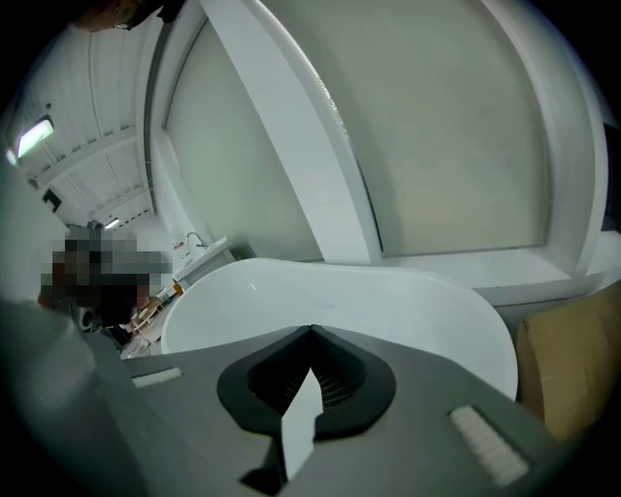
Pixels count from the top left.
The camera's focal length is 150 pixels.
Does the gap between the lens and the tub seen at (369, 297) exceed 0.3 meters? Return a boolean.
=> true
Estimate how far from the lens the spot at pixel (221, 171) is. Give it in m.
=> 0.943 meters
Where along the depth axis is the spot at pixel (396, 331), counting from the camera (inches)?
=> 20.1 inches
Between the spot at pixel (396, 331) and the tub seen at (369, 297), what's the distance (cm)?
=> 19.5 centimeters
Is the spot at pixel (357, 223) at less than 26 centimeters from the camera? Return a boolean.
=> false
